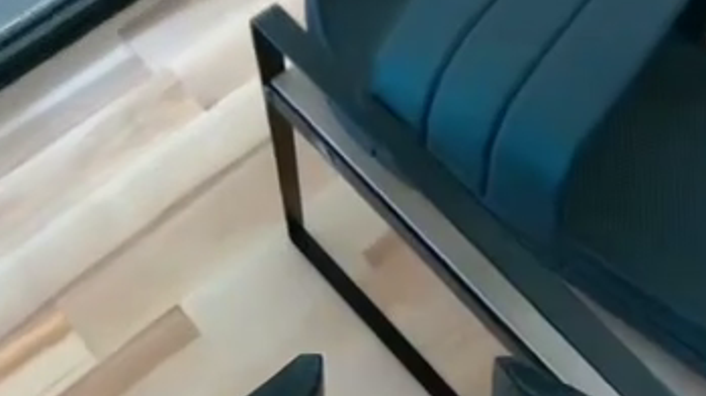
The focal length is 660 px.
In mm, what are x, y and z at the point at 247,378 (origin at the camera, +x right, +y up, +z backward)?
(-57, -97, -344)

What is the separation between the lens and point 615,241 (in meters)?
0.187

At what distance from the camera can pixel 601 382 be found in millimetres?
182

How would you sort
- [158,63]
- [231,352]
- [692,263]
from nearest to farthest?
[692,263] → [231,352] → [158,63]

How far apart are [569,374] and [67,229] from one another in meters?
0.298

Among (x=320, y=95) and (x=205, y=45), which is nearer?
(x=320, y=95)

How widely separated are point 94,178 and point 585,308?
306mm

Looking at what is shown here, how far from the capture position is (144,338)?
1.158 feet

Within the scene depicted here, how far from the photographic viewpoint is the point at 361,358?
0.350 meters

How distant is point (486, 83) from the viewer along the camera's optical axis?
189 millimetres

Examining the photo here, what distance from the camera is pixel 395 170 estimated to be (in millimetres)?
222

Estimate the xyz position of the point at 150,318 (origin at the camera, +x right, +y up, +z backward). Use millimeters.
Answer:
(-112, -67, -358)

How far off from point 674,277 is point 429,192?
0.076 meters

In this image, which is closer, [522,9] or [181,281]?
[522,9]

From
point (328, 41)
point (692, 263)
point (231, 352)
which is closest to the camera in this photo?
point (692, 263)

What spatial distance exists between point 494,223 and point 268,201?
209mm

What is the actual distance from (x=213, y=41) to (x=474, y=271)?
11.11 inches

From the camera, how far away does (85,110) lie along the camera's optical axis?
1.354ft

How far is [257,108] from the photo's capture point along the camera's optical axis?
1.354 feet

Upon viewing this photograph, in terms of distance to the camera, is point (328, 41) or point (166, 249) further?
point (166, 249)

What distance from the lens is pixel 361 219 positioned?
384mm

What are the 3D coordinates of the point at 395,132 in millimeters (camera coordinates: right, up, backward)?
(14, 21, -215)

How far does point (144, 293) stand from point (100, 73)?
0.497 feet
